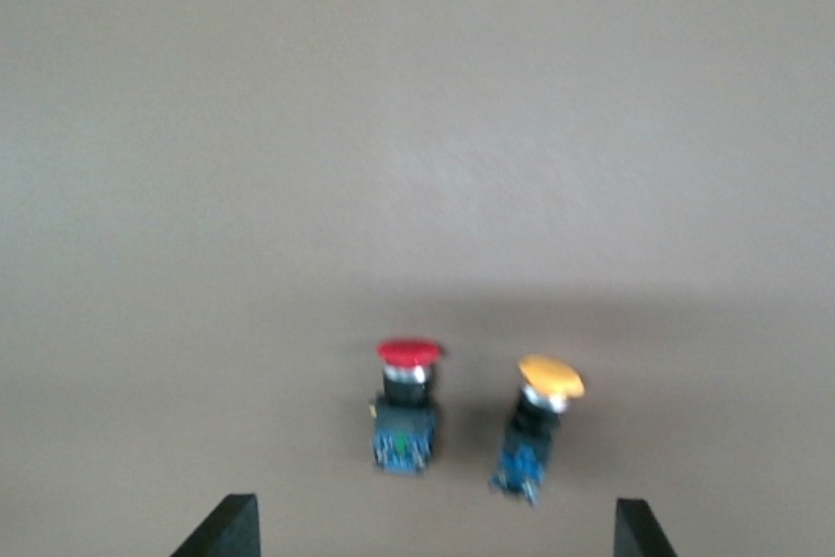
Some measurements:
### If the end effector travels 300 mm straight along where it's pointed, does it stop short of the red-capped button?
Nope.

### gripper has to go right for the red-capped button?
Nope.

